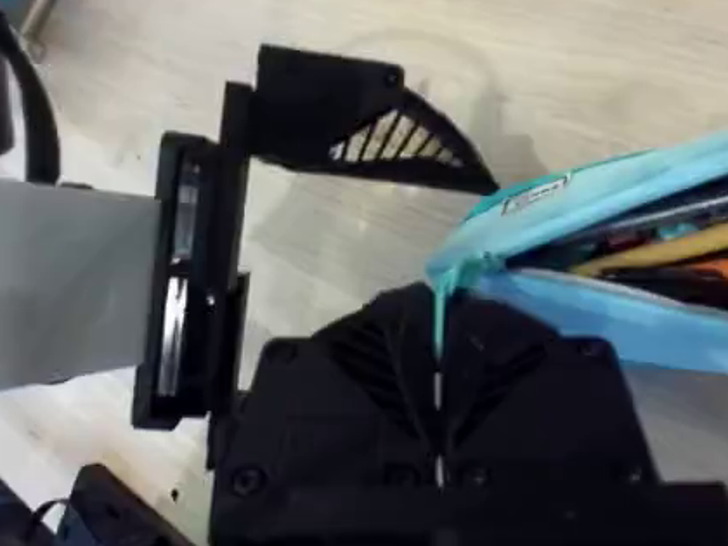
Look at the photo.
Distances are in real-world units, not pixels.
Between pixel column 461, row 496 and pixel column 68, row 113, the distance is 21.3 inches.
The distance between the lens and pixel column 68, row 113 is 21.5 inches.
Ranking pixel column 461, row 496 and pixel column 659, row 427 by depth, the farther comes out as pixel column 659, row 427.
